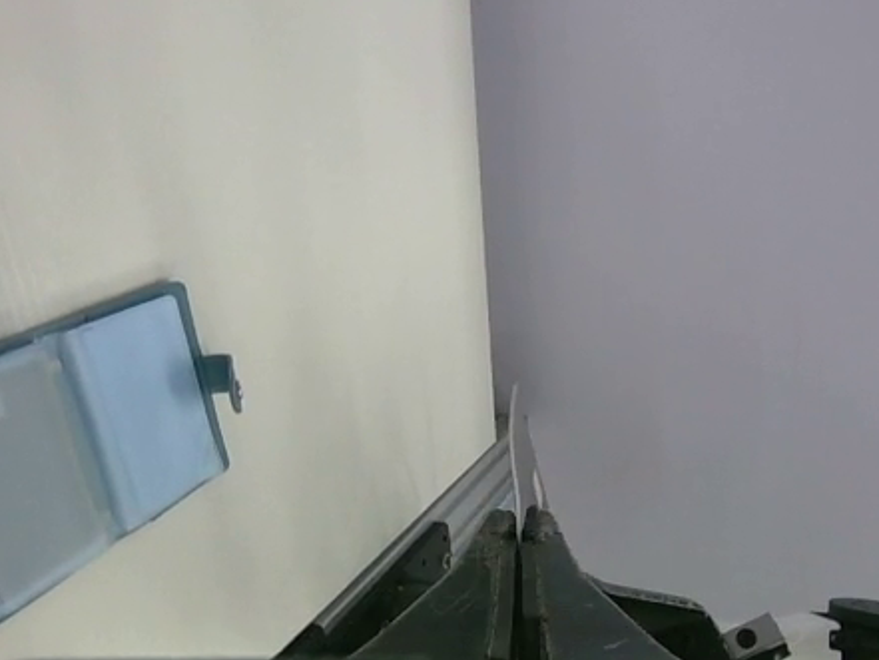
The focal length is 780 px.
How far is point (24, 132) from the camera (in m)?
0.302
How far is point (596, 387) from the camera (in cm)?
81.0
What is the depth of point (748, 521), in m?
0.809
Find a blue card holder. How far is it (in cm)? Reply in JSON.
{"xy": [20, 453], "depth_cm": 30.6}
